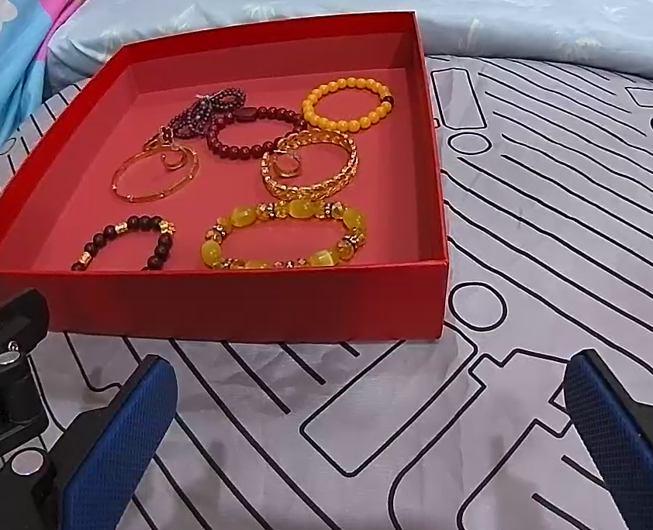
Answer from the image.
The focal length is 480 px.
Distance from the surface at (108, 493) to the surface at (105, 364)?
15.2 cm.
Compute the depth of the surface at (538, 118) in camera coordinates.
28.3 cm.
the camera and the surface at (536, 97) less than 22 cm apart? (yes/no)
No.
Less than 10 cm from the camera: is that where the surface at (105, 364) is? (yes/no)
No.
